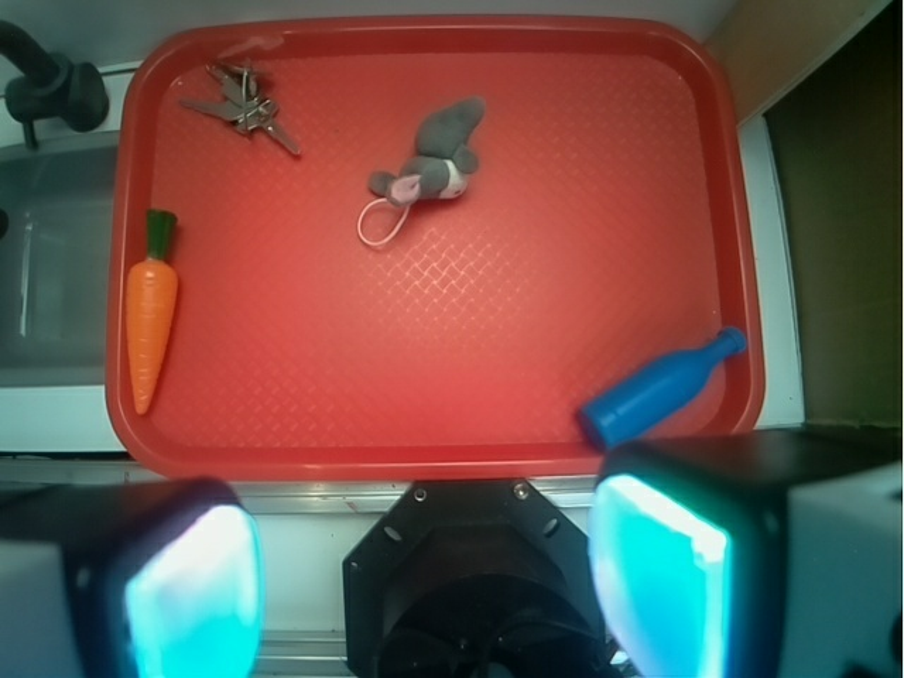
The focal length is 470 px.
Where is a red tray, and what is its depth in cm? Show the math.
Pixel: (424, 459)
Endpoints: (112, 253), (749, 245)
Apparent size = √((749 − 112)² + (253 − 245)²) = 637 px
Physical size ≈ 41.8 cm
Distance from the camera = focal length × physical size ÷ apparent size = 470 × 41.8 ÷ 637 = 30.8 cm
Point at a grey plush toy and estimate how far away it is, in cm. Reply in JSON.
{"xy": [438, 156], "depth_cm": 29.6}
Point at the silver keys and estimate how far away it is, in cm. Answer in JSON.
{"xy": [242, 106], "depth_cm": 31.2}
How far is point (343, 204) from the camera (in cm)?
31.1
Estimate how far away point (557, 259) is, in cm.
31.1
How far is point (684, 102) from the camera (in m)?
0.322
